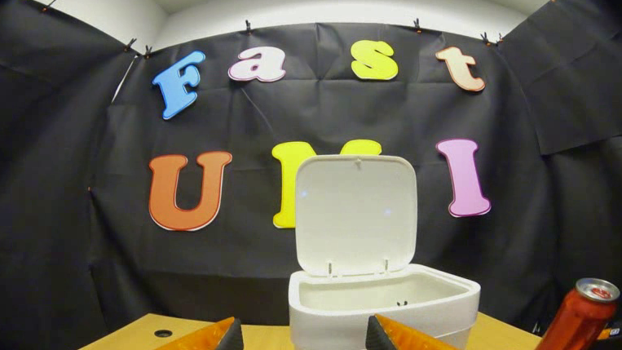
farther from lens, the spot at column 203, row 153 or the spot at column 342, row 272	the spot at column 203, row 153
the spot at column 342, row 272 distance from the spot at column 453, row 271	55.2 centimeters
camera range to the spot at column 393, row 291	33.0 centimeters
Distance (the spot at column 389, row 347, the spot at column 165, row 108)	99.8 centimeters
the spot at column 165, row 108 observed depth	82.0 centimeters
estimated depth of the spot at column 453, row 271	67.3 centimeters
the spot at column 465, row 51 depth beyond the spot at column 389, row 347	81.2 centimeters
